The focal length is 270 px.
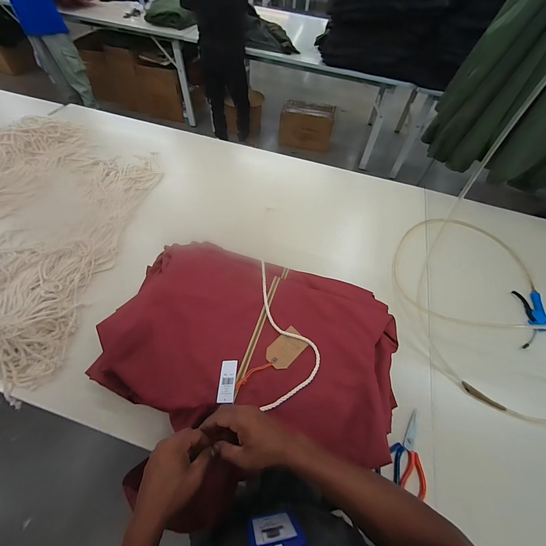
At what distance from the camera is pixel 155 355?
0.540 m

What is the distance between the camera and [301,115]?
246.1 cm

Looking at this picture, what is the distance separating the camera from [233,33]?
184.9 centimetres

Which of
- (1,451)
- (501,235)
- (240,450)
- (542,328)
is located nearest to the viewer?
(240,450)

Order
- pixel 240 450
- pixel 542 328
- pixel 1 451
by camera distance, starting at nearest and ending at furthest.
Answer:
pixel 240 450 → pixel 542 328 → pixel 1 451

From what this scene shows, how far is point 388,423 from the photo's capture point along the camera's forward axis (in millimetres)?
534

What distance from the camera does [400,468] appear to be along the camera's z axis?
0.589 m

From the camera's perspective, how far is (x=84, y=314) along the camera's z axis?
73.1 cm

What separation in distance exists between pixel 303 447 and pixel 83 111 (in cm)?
164.1

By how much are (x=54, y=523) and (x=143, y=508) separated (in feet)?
4.078

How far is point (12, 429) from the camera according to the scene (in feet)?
4.065

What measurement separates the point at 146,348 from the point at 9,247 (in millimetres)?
661

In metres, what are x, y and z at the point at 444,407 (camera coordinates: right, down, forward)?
(0.438, 0.344, 0.681)

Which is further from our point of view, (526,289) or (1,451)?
(1,451)

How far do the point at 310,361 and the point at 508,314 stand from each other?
0.742 m

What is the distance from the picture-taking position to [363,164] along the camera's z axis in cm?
256.3

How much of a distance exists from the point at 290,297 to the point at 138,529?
47.1cm

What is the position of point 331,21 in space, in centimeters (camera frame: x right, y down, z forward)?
(38.9, -166.6, 176.7)

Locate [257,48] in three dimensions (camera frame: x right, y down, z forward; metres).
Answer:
(-0.115, -1.679, 1.991)

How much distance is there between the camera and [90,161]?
3.491 ft

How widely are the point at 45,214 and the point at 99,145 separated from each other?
1.460 ft

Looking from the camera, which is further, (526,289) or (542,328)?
(526,289)

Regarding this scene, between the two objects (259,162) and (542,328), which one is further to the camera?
(259,162)
